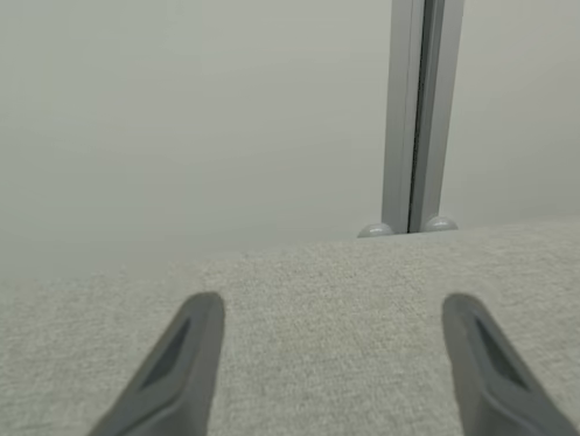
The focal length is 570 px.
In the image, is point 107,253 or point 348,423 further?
point 107,253

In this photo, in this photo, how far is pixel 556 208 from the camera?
0.61 meters

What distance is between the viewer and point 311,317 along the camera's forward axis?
0.19 meters

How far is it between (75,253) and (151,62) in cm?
18.8

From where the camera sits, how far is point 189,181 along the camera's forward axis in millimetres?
537

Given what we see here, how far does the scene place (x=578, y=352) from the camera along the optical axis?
0.16 m

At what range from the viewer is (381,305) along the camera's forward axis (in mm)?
195

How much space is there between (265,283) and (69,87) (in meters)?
0.35

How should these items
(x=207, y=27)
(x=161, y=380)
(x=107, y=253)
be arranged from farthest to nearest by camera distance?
(x=107, y=253), (x=207, y=27), (x=161, y=380)

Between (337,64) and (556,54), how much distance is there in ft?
0.71

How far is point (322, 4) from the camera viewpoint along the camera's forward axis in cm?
49.6

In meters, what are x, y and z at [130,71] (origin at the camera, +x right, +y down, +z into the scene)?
(-0.129, -0.119, 0.496)

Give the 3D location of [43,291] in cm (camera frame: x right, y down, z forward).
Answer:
(-9.4, 2.8, 22.8)

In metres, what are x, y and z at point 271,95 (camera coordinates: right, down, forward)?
(-0.015, -0.108, 0.518)

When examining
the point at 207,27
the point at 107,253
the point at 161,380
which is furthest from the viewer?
the point at 107,253

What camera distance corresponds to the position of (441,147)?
566mm

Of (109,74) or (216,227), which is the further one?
(216,227)

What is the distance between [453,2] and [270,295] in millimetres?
401

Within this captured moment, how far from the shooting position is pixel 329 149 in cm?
54.4

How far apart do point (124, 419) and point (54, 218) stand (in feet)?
1.63

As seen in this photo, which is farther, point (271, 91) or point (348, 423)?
point (271, 91)

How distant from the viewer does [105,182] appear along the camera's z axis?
1.731ft
